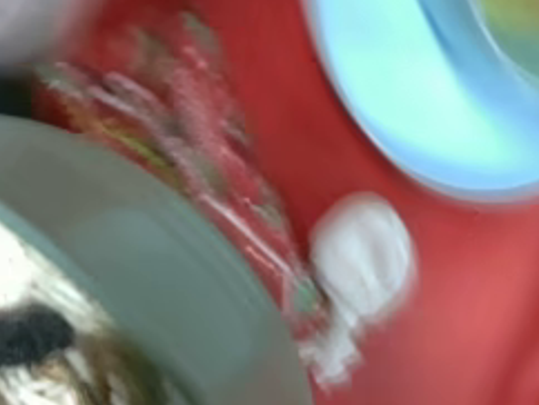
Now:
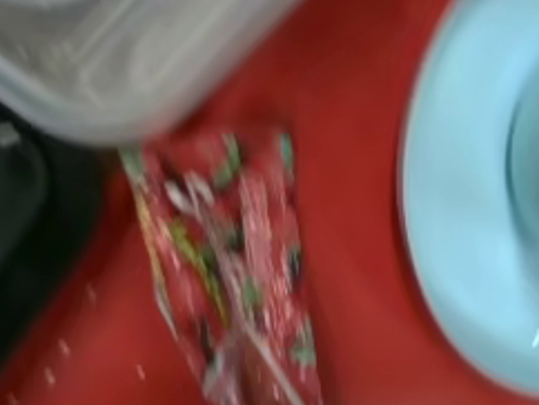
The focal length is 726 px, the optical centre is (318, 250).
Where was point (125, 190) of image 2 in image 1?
[58, 104]
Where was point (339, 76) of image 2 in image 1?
out of view
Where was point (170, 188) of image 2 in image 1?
[97, 92]
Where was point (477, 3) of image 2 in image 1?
out of view
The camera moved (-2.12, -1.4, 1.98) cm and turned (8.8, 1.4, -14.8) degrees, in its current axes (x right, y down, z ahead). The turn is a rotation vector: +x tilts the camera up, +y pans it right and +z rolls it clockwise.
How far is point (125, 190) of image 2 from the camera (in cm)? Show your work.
In image 1: (58, 104)
Lens distortion: small
Corrected for the turn = (58, 104) rotated by (-8.8, -1.4, 14.8) degrees = (76, 153)
Parallax in x = 76 - 125 = -49 px
Pixels from centre = 76 - 318 = -242 px
Depth = (focal length * move right - pixels from centre * move ahead) / parallax = (726 * (-2.12) - (-242) * 1.98) / (-49) = (-1539.12 - (-479.16)) / (-49) = -1059.96 / (-49) = 21.6 cm
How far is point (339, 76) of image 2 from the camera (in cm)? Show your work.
In image 1: out of view, so can't triangulate
Depth: about 24.5 cm
